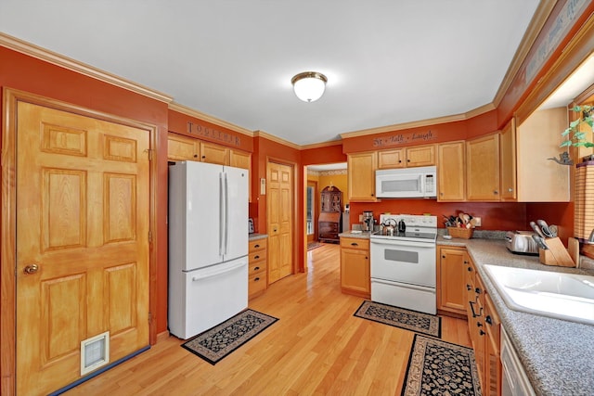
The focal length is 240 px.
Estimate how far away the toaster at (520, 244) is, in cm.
198.3
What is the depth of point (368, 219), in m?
3.729
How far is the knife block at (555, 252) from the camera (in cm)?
163.5
